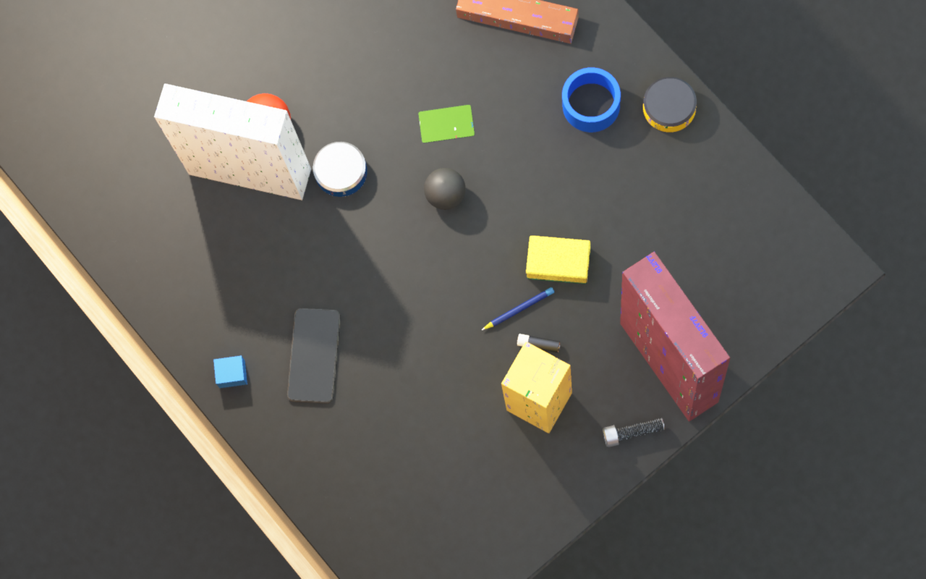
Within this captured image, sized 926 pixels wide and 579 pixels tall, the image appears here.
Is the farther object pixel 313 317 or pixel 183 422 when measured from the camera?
pixel 313 317

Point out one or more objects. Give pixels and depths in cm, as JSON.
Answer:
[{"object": "box", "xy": [672, 336], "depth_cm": 290.4}, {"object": "can", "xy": [669, 104], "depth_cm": 327.6}]

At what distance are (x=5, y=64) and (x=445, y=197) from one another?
2.587 feet

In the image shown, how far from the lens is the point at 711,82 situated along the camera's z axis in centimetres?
424.7

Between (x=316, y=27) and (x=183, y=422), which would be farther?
(x=316, y=27)

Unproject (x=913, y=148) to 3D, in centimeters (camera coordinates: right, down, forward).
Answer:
(92.1, -28.9, 418.2)

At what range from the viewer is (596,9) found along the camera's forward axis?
336.5 centimetres

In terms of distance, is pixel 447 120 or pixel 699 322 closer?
pixel 699 322

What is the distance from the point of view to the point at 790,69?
4244 millimetres

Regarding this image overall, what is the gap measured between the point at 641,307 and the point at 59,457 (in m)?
1.61

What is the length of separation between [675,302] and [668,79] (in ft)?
1.69

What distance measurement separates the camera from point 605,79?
3296 millimetres

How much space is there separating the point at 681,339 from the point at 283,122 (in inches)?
26.77

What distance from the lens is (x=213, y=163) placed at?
323.6 cm

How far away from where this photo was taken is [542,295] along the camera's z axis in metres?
3.23

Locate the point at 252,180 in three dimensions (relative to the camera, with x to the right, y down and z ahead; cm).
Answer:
(-33.6, -17.4, 327.1)

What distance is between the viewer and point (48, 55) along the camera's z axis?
3406mm

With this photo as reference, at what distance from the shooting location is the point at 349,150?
329.0 cm
